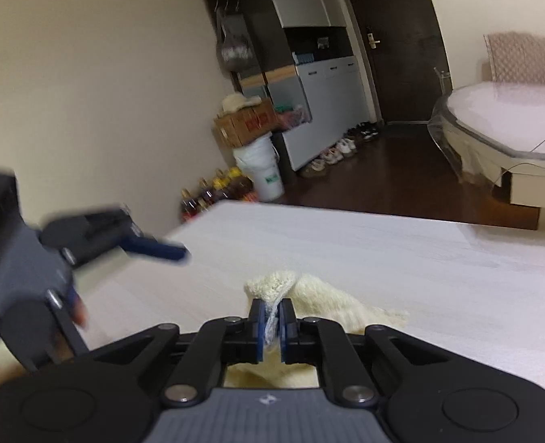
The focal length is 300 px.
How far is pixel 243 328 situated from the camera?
98 mm

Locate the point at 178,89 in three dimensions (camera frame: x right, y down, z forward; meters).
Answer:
(-0.648, -0.929, 1.881)

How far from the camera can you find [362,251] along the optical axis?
0.34m

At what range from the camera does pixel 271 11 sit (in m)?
2.02

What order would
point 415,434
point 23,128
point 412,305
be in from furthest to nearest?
point 23,128, point 412,305, point 415,434

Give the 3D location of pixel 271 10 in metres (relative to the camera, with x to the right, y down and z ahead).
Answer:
(-0.002, -1.732, 2.018)

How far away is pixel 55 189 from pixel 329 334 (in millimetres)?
1798

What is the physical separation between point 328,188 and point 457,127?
5.813ft

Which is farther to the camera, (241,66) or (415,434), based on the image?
(241,66)

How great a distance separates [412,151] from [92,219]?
2.58 metres

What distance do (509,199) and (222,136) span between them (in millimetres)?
1984

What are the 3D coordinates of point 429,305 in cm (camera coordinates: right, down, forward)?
(14.2, 7.4, 23.7)

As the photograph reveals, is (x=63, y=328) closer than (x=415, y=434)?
No

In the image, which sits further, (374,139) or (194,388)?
(374,139)

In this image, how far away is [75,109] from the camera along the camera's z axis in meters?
1.39

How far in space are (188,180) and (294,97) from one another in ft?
3.66

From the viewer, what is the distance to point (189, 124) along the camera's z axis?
6.500 feet

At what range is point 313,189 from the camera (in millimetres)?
2191

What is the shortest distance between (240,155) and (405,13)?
2356mm

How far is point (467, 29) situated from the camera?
44.54 inches

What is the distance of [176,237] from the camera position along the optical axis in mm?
532

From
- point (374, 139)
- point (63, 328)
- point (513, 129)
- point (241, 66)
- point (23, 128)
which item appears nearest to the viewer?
point (63, 328)

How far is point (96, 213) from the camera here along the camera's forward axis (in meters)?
0.23
